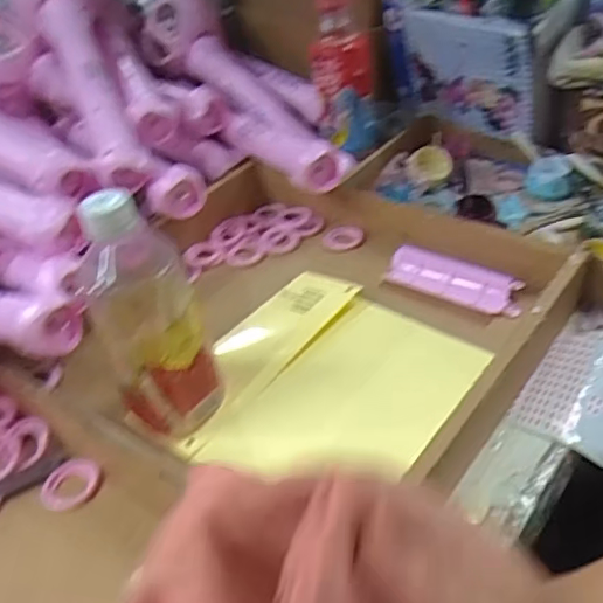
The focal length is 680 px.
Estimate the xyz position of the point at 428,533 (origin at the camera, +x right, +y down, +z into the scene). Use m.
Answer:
(0.043, 0.078, 0.227)

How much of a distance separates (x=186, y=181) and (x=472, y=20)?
1.082 feet

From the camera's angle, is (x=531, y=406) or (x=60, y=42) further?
(x=60, y=42)

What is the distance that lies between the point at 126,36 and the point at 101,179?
0.853 ft

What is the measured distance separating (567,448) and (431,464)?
118 mm

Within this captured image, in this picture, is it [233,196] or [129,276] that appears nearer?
[129,276]

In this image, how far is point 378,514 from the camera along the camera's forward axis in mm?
220

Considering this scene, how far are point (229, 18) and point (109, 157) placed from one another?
32.8cm

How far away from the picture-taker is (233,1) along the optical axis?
86.1cm

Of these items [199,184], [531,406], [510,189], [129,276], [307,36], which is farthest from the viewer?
[307,36]

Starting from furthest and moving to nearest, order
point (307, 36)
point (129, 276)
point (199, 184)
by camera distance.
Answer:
point (307, 36) > point (199, 184) > point (129, 276)

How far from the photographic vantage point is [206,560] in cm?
23.5

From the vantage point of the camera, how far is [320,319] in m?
0.587

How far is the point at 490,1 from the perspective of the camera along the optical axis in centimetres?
67.7

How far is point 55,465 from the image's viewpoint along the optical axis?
0.506m

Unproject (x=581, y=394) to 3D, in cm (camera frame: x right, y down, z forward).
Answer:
(21.0, 7.0, 49.4)

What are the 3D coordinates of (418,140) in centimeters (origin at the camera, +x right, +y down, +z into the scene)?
(13.4, -18.3, 76.0)

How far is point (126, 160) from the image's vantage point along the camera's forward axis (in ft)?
2.066

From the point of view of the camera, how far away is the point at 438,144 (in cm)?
76.7

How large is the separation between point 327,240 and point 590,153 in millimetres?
289

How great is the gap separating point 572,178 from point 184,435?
45.6 cm

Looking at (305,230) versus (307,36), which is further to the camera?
(307,36)

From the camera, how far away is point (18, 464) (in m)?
0.511
